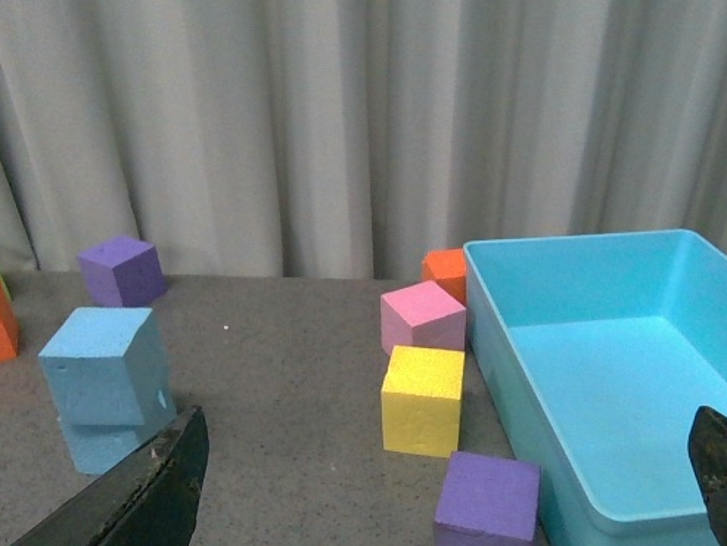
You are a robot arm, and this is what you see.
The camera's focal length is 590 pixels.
<question>Tell me the distance from the viewpoint to point (618,256). Answer in millimeters.</question>
<answer>roughly 590 mm</answer>
<question>the camera and point (485,166) less than 400 mm apart? Write 1 for yes and 0 for no.</question>
<answer>0</answer>
<question>Give the depth of point (406,369) relative to the camera. Answer in millimeters.</question>
<answer>roughly 447 mm</answer>
<question>Point (468,471) — depth? Answer in millimeters.</question>
<answer>roughly 362 mm</answer>
<question>distance from camera to point (282,428)? Answer in millimeters.</question>
<answer>roughly 490 mm</answer>
<question>Is it more than 1000 mm from the camera to point (712,363)? Write 1 for yes and 0 for no.</question>
<answer>0</answer>
<question>What's the camera's distance to point (584,52)? Answer in millimeters.</question>
<answer>roughly 586 mm</answer>
